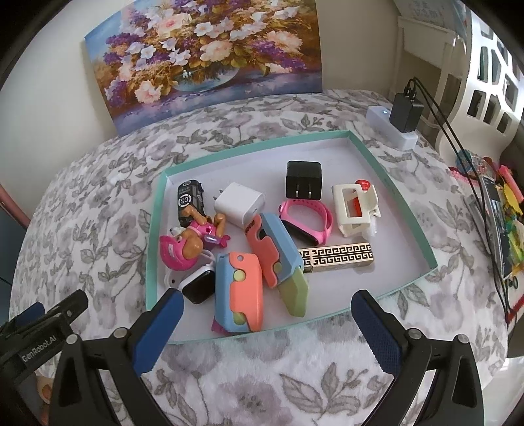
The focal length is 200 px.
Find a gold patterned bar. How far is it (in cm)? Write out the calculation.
Pixel: (337, 256)
Opposite edges: (335, 245), (337, 265)
Size in pixels = sqrt((337 - 335)^2 + (265 - 245)^2) = 20 px
Real size: about 1.9 cm
Distance from the camera = focal length * real size / size in pixels = 200 * 1.9 / 20 = 19.0 cm
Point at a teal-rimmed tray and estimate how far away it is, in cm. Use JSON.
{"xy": [259, 146], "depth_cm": 26.7}
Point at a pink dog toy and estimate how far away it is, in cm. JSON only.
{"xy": [190, 242], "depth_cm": 17.0}
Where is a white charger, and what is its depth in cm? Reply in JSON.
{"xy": [239, 203], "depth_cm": 21.3}
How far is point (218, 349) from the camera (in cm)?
16.6
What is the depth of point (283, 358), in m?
0.157
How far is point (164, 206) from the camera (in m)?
0.251
